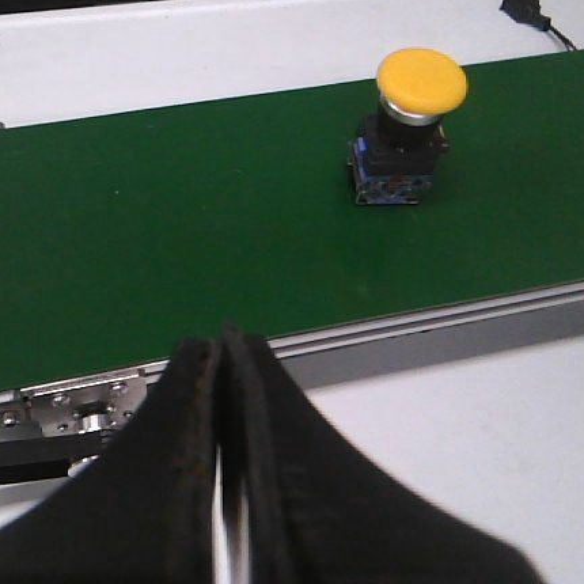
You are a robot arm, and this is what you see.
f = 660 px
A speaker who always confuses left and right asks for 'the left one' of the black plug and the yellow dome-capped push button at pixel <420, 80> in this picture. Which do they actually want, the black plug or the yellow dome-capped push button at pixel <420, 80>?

The black plug

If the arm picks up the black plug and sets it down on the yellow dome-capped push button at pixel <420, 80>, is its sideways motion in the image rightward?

No

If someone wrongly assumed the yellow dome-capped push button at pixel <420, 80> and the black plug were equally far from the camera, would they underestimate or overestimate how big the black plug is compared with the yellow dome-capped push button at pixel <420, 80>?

Underestimate

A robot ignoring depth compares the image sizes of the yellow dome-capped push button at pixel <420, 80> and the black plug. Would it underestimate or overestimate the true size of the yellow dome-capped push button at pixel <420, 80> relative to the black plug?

Overestimate

